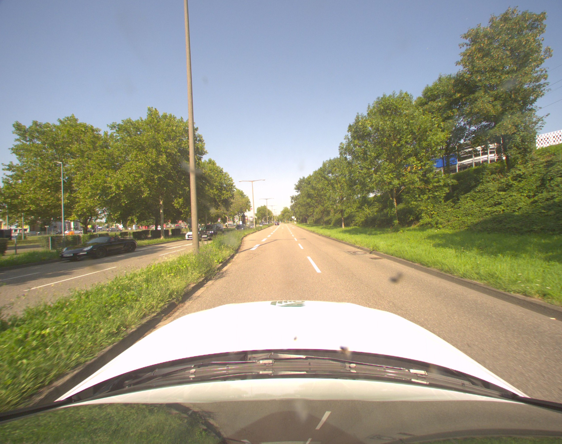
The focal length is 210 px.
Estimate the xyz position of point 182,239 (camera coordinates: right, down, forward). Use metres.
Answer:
(-13.09, 2.33, 26.78)

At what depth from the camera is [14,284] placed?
6546 millimetres

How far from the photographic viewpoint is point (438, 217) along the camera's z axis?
50.1 feet

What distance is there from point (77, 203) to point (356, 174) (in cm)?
3012

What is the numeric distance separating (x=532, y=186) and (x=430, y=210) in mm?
6050

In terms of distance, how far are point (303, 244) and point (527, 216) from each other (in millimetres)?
11285

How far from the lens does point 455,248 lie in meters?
7.85

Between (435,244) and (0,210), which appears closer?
(435,244)

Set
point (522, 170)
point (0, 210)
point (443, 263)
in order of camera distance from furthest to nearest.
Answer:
point (0, 210), point (522, 170), point (443, 263)

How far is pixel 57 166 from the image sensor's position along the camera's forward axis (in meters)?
26.1

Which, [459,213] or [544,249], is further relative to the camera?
[459,213]

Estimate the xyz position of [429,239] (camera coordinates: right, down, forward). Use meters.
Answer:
(6.91, 0.89, 10.04)

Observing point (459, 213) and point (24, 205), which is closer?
point (459, 213)

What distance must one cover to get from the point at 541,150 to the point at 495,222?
11.6m

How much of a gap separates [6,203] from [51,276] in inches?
923

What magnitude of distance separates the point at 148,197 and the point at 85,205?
5.90m

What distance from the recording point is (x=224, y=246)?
9.61m

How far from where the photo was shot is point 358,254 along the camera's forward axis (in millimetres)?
9765

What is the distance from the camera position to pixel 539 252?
6.20 meters

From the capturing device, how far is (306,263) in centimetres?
767

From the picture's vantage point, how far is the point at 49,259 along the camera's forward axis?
11.7 m

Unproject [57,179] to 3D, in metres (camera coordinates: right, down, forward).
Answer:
(-24.21, -4.33, 22.43)

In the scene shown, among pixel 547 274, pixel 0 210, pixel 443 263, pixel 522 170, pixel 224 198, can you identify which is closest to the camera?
pixel 547 274
